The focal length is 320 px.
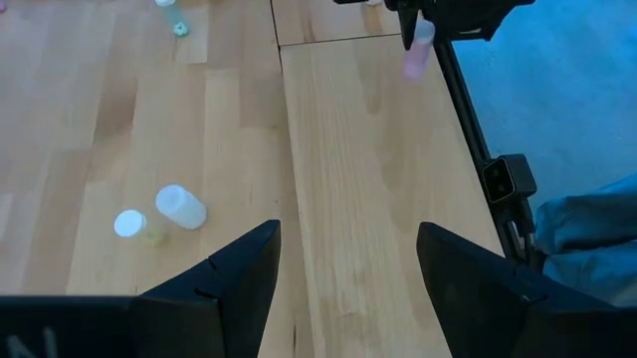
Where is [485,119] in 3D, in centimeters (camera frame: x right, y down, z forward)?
(71.7, -27.2, 140.3)

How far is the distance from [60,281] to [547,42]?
2.046 metres

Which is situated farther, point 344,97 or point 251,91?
point 251,91

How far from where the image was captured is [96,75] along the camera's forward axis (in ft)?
1.476

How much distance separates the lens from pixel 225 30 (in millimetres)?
484

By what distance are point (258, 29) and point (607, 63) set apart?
184.4cm

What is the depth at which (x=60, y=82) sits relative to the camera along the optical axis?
445 millimetres

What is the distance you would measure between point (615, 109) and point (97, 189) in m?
1.942

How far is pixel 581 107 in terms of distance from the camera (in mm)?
1436

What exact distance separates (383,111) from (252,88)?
18.7 centimetres

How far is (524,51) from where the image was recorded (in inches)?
61.48

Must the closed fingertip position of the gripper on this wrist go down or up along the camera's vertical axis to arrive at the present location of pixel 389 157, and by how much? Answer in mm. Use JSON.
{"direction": "up", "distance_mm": 46}

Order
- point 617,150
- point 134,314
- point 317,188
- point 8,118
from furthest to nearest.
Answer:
point 617,150 > point 8,118 > point 317,188 > point 134,314

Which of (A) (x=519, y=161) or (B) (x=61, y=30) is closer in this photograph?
(A) (x=519, y=161)

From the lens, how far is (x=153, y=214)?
1.233ft

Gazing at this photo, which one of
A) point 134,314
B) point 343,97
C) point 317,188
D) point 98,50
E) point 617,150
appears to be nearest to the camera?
point 134,314

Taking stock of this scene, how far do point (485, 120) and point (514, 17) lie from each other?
0.691 meters

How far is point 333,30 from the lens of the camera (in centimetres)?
48.7

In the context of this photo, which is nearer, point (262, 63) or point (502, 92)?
point (262, 63)

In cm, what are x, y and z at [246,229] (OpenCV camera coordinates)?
(-8.6, 5.5, 37.0)

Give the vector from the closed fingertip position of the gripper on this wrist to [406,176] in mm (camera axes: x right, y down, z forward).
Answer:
(82, -25, 239)

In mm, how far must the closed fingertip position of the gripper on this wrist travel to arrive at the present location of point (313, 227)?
219

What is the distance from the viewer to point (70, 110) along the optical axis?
16.83 inches

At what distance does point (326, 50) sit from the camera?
1.357 feet

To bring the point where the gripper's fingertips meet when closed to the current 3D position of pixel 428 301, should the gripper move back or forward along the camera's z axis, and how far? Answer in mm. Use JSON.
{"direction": "forward", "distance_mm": 191}

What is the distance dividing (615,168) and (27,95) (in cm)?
185.9

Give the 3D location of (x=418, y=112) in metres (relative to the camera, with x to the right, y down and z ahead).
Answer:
(0.114, -0.081, 0.379)
